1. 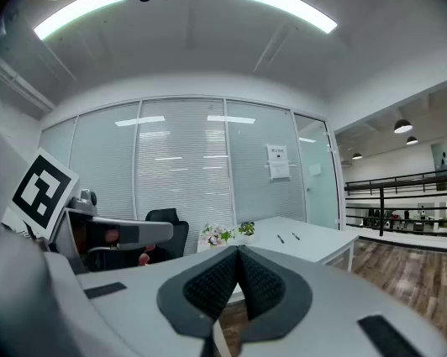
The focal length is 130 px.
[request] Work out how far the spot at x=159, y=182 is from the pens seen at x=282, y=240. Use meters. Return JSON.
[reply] {"estimate_m": 1.30}
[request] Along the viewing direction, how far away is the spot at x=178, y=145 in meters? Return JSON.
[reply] {"estimate_m": 1.42}
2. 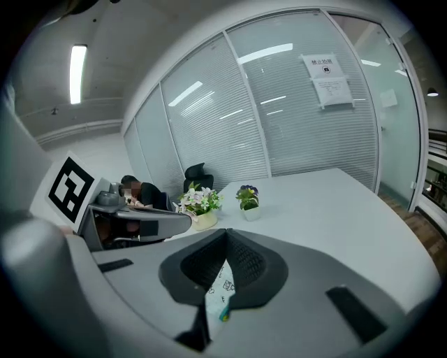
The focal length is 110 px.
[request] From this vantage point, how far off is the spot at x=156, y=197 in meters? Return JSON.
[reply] {"estimate_m": 1.12}
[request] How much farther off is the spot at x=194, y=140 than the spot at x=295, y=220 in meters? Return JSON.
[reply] {"estimate_m": 0.81}
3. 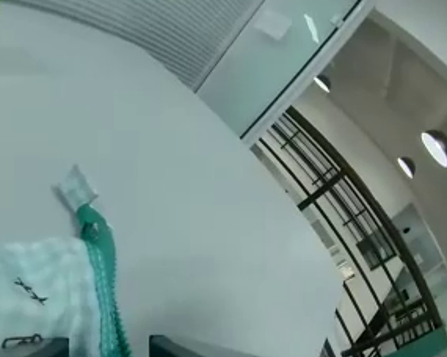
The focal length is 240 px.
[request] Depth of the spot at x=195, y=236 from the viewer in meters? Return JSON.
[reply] {"estimate_m": 0.21}
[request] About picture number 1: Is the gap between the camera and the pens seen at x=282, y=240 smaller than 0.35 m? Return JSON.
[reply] {"estimate": false}
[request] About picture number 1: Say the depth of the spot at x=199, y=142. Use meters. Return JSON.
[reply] {"estimate_m": 1.47}
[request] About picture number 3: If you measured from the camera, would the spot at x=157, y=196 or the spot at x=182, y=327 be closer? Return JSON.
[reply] {"estimate": "spot at x=182, y=327"}
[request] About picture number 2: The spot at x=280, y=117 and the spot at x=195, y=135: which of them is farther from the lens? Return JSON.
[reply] {"estimate": "spot at x=195, y=135"}
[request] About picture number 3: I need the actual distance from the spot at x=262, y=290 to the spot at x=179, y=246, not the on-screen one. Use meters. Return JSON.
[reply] {"estimate_m": 0.11}
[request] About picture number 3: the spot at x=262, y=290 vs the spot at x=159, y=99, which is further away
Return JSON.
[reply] {"estimate": "spot at x=159, y=99"}
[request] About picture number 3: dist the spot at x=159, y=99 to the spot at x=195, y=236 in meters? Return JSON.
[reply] {"estimate_m": 0.34}
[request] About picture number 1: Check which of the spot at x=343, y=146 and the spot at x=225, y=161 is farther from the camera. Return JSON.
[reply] {"estimate": "spot at x=343, y=146"}
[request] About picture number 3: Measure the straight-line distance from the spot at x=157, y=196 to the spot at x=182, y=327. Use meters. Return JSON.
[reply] {"estimate_m": 0.12}
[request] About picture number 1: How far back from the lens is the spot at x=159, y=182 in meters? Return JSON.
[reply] {"estimate_m": 1.34}
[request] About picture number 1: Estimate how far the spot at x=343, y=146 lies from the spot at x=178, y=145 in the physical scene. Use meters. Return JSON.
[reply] {"estimate_m": 4.49}
